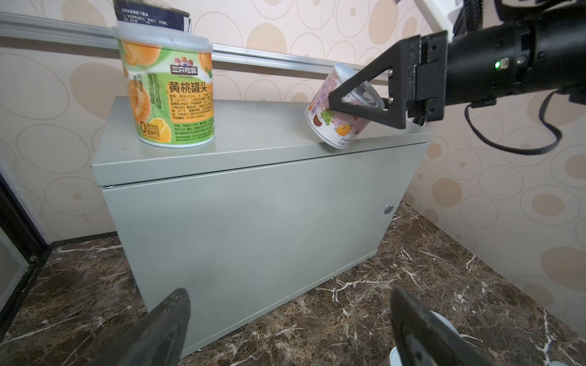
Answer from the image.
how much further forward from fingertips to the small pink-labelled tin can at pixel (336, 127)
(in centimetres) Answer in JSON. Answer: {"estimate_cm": 18.1}
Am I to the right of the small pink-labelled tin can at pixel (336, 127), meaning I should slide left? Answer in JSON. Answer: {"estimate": false}
